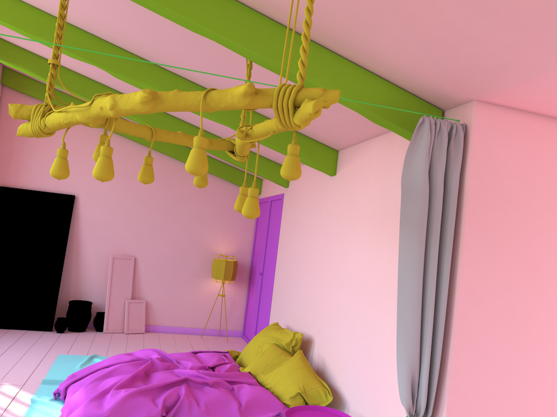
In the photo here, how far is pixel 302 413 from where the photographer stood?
13.2ft

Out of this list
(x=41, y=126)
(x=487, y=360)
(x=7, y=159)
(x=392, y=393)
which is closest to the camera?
(x=41, y=126)

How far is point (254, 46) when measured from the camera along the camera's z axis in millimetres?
3171

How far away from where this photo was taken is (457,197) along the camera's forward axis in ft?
10.6

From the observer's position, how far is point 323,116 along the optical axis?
15.1ft

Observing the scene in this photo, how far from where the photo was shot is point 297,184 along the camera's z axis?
6806mm

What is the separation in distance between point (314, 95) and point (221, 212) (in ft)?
22.6

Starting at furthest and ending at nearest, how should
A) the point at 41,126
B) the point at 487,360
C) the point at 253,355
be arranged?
the point at 253,355 → the point at 487,360 → the point at 41,126

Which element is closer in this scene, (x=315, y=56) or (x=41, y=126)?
(x=41, y=126)

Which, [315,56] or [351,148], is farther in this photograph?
[351,148]

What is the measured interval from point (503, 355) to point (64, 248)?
684 cm

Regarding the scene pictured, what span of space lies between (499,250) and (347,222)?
1.91 metres

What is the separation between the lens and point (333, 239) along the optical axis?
5294mm

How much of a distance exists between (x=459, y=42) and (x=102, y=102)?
1.94m

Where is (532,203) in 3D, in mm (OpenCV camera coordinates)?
(1762, -71, 3349)

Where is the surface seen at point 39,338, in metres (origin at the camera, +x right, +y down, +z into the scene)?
(-3.52, 1.84, 7.11)

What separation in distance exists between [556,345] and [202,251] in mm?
6286

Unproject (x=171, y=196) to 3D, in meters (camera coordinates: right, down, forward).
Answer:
(-1.90, -0.31, 8.58)

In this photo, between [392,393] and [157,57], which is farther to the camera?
[157,57]

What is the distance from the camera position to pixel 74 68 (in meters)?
6.30

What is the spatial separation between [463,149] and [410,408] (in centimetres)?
179

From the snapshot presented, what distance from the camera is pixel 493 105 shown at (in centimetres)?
328

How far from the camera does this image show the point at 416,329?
317 cm
